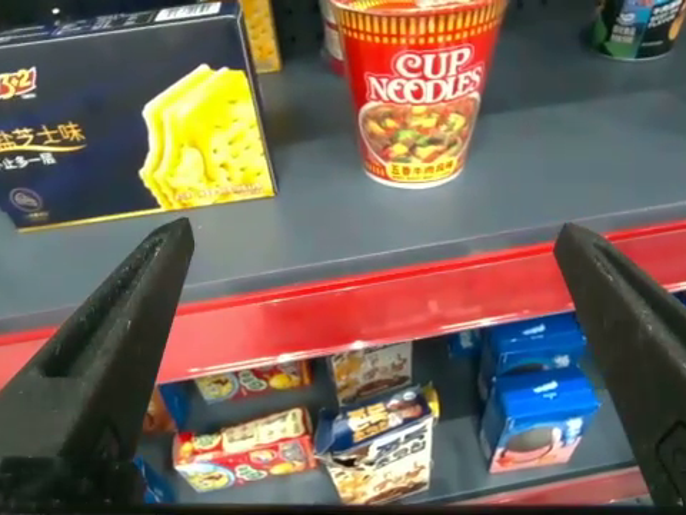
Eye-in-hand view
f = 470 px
Compared with the surface at (565, 212), is the surface at (410, 477) closer to the camera?

No.

In three-dimensional space, how far apart are the surface at (107, 199) and the surface at (33, 163)?

Roughly 4.0 centimetres.

How far would I have to move to get from the surface at (565, 212) to the surface at (340, 186) in a straight line?

Roughly 12.8 centimetres.

From the camera, how far is the surface at (340, 186)?

Roughly 29.1 centimetres.

Tell me the distance from the viewpoint to the surface at (107, 199).

Roughly 27.2 centimetres.

Is the surface at (635, 90) less than 60 centimetres away from where the picture was taken?

Yes.

Let me check the distance from the surface at (635, 90) to the surface at (496, 312).

Roughly 23.3 centimetres.

